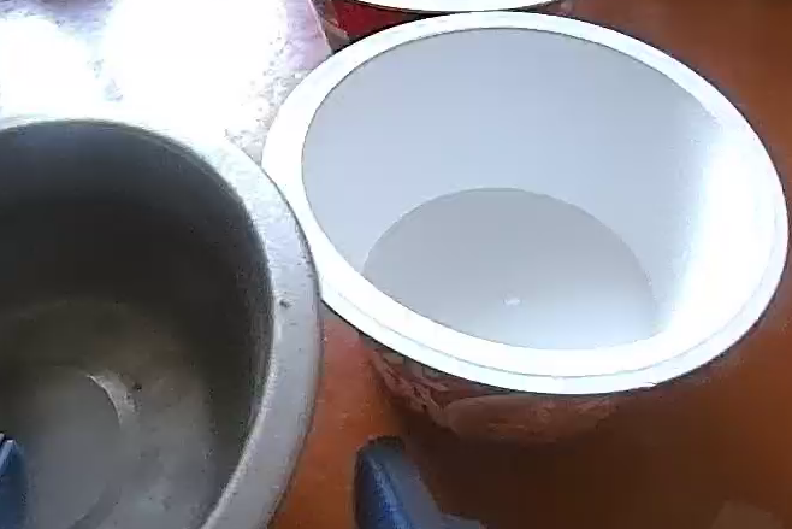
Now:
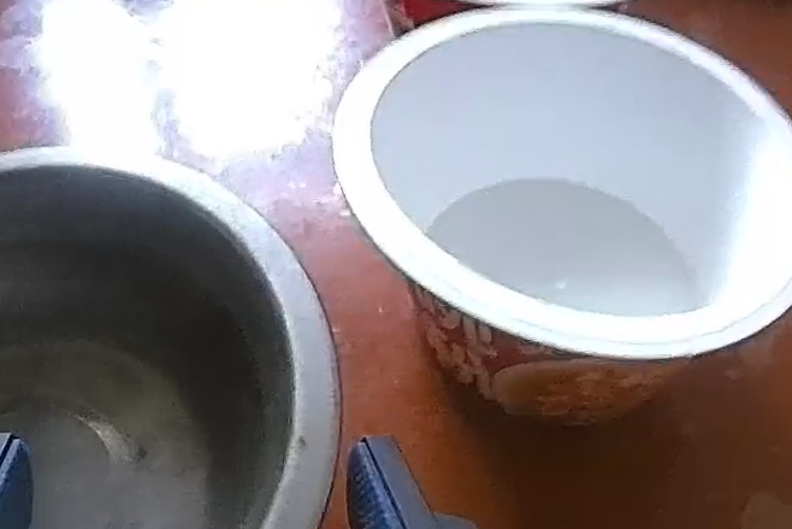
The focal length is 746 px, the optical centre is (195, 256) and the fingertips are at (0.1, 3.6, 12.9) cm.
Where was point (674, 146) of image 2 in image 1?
[625, 147]
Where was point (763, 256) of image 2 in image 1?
[722, 272]
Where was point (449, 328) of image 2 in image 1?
[393, 363]
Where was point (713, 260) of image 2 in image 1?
[670, 269]
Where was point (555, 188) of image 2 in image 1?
[504, 197]
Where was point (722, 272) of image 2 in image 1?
[680, 283]
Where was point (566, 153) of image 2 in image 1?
[512, 160]
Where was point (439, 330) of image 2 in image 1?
[385, 363]
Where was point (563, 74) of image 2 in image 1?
[505, 79]
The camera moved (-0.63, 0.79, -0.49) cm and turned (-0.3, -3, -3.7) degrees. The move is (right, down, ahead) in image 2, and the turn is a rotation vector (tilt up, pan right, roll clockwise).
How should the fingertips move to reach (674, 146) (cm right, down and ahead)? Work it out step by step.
In image 1: (625, 147)
Lens distortion: too large to triangulate
Depth ≈ 15.9 cm
Right of the camera ≈ 12.1 cm
Down from the camera ≈ -2.8 cm
From the fingertips = (right, down, depth) - fingertips = (12.1, -2.8, 15.9) - (0.1, 3.6, 12.9) = (12.0, -6.4, 3.0) cm
Between the fingers? no
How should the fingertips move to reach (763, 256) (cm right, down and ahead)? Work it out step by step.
In image 1: (722, 272)
Lens distortion: too large to triangulate
Depth ≈ 12.5 cm
Right of the camera ≈ 12.1 cm
Down from the camera ≈ 0.0 cm
From the fingertips = (right, down, depth) - fingertips = (12.1, 0.0, 12.5) - (0.1, 3.6, 12.9) = (12.0, -3.6, -0.4) cm
Between the fingers? no
